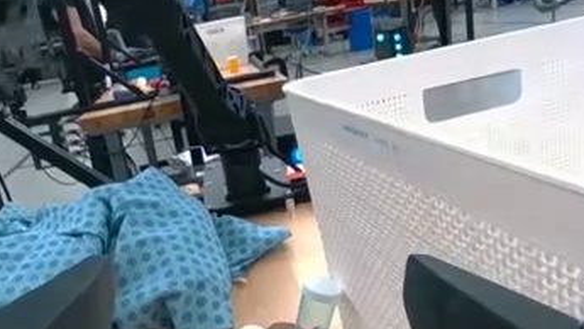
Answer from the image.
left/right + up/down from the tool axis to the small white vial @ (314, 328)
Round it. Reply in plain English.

Move 0.05 m to the right and 0.15 m down to align with the small white vial @ (314, 328).

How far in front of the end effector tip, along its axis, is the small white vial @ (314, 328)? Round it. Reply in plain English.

That'd be 0.20 m.

